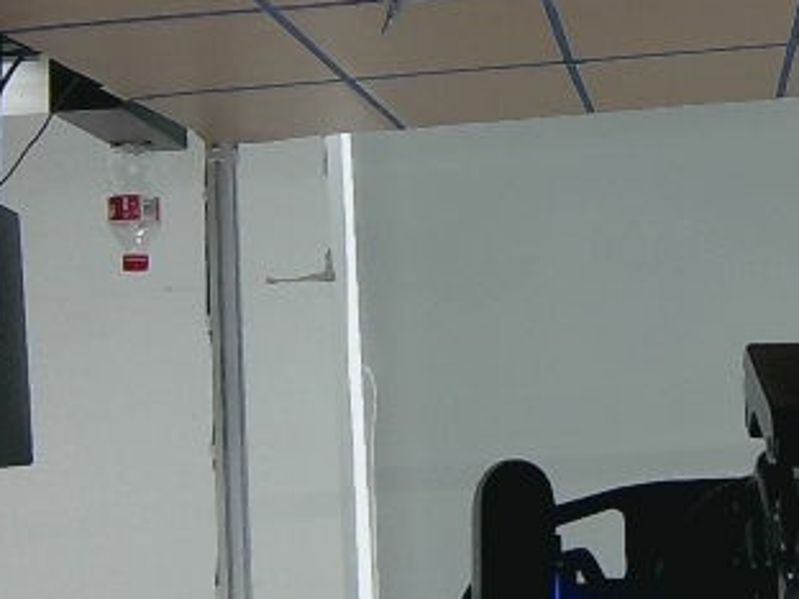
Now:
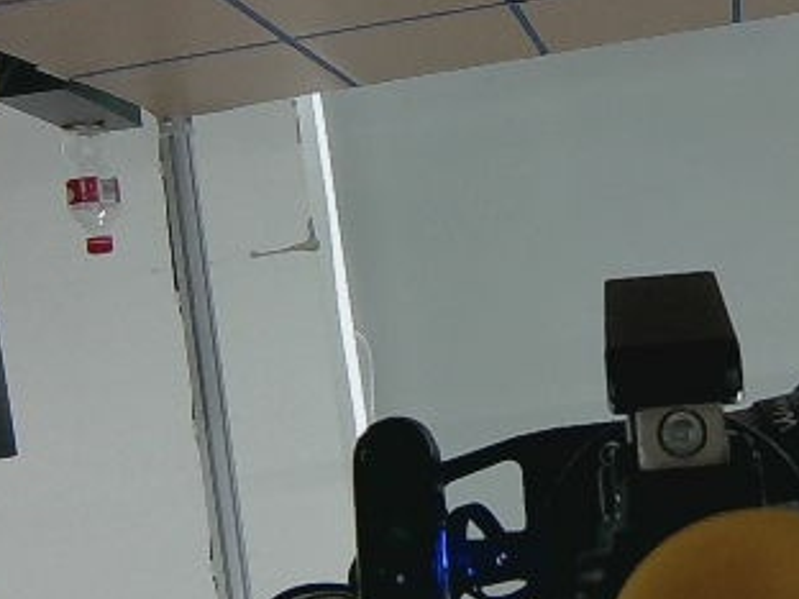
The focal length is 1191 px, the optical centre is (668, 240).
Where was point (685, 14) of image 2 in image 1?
[732, 86]
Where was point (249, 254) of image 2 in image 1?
[266, 280]
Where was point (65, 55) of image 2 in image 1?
[129, 76]
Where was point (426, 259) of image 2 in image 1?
[440, 299]
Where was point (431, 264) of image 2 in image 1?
[445, 305]
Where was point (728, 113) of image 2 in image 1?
[751, 180]
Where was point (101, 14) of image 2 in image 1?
[175, 41]
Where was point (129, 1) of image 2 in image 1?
[204, 32]
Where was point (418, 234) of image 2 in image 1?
[435, 273]
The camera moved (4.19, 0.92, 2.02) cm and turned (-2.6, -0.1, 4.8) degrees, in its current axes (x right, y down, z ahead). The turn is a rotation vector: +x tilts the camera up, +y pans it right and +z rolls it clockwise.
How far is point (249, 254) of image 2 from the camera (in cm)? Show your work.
Same point in image 1: (266, 280)
Lens distortion: small
Corrected for the turn = (266, 280) rotated by (2.6, 0.1, -4.8) degrees = (271, 259)
Parallax in x = 271 − 249 = 22 px
Pixels from centre = 271 − 668 = -397 px
Depth = (focal length × move right − pixels from centre × move ahead) / parallax = (1191 × 4.19 − (-397) × 2.02) / 22 = (4990.29 − (-801.94)) / 22 = 5792.23 / 22 = 263.3 cm
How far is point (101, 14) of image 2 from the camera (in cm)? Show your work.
Same point in image 1: (175, 41)
Lens distortion: small
Corrected for the turn = (175, 41) rotated by (2.6, 0.1, -4.8) degrees = (156, 28)
Parallax in x = 156 − 101 = 55 px
Pixels from centre = 156 − 668 = -512 px
Depth = (focal length × move right − pixels from centre × move ahead) / parallax = (1191 × 4.19 − (-512) × 2.02) / 55 = (4990.29 − (-1034.24)) / 55 = 6024.53 / 55 = 109.5 cm
